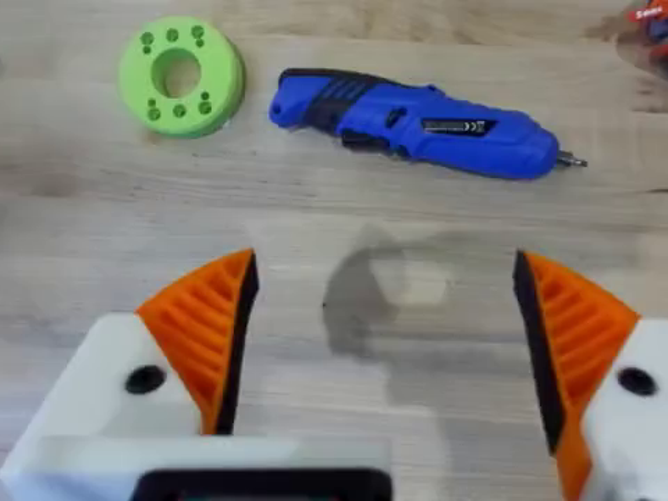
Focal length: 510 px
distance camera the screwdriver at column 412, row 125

About 339 mm.

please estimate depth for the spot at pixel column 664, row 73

Looks like 356 mm.

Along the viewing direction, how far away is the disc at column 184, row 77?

It's about 403 mm away.

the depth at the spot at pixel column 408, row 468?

Its depth is about 376 mm.

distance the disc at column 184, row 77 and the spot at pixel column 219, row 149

It's about 62 mm.

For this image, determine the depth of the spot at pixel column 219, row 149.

Somewhere near 400 mm.

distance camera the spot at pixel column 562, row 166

I'd estimate 365 mm.

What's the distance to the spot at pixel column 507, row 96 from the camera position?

About 372 mm from the camera.

